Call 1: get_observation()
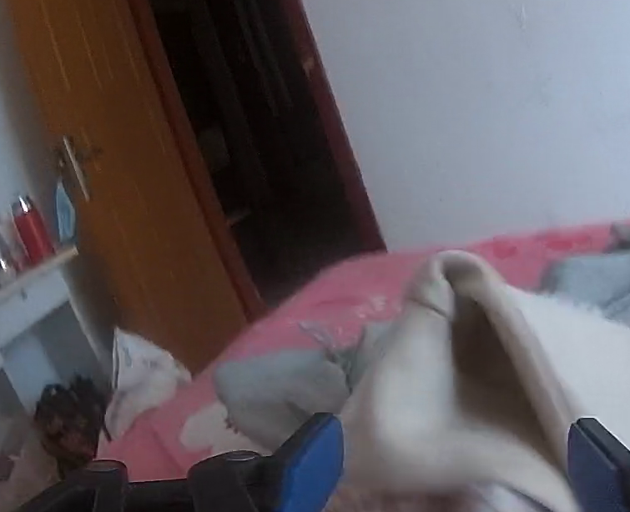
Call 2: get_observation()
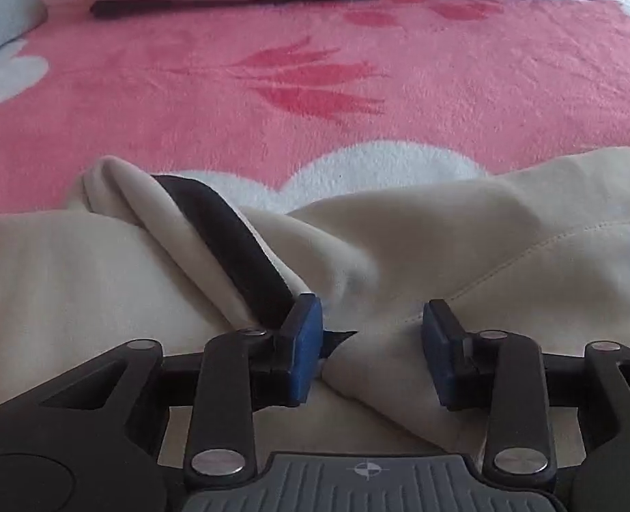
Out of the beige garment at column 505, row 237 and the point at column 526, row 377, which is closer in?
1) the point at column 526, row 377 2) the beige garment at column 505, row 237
1) the point at column 526, row 377
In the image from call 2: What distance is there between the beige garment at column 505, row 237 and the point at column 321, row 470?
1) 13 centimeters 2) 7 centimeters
1) 13 centimeters
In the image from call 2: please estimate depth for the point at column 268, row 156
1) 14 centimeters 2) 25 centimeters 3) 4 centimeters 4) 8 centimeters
2) 25 centimeters
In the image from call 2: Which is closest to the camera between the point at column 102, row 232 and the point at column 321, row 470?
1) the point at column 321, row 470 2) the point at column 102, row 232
1) the point at column 321, row 470
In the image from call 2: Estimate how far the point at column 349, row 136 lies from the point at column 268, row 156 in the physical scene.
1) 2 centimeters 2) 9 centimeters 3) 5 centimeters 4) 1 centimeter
3) 5 centimeters
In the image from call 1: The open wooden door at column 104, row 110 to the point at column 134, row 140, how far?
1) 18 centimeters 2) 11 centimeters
1) 18 centimeters
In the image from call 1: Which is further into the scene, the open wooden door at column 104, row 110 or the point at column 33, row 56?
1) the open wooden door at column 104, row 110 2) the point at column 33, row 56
1) the open wooden door at column 104, row 110
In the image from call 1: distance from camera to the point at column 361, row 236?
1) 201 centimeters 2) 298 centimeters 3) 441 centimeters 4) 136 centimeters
1) 201 centimeters
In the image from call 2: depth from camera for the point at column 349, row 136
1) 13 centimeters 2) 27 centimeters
2) 27 centimeters
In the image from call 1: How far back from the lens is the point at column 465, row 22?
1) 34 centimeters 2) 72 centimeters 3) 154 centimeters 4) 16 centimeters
3) 154 centimeters
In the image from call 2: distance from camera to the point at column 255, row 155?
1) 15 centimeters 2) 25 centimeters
2) 25 centimeters
